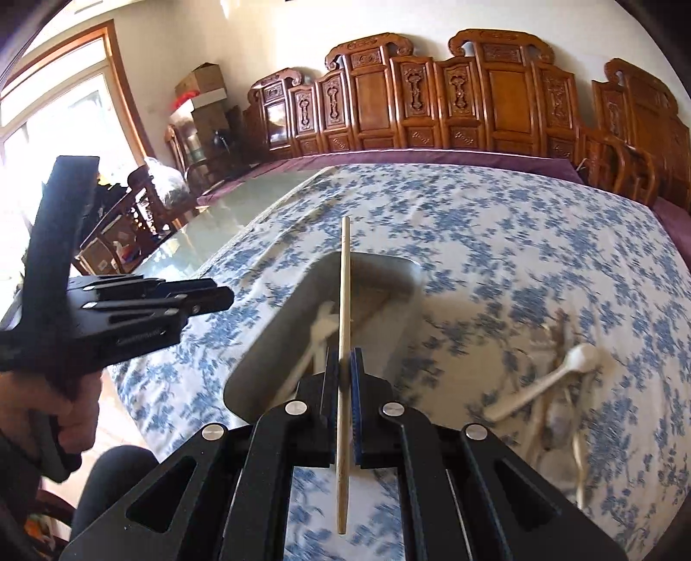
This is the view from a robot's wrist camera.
What's the range from the camera to the wooden chopstick @ (344, 302) in inches? about 5.7 inches
At what distance from the camera does the tablecloth @ (518, 242) appear in inches? about 12.8 inches
Does the camera see the spot at pixel (278, 417) at a greater distance than the spot at pixel (491, 485)? yes
Depth reading at the spot at pixel (509, 113) in inches? about 32.2 inches
Now find how far the tablecloth @ (518, 242) is from the wooden chopstick @ (344, 302). Give it in inches. about 12.7 inches
The spot at pixel (473, 346) closer than 6.4 inches to the lens? no
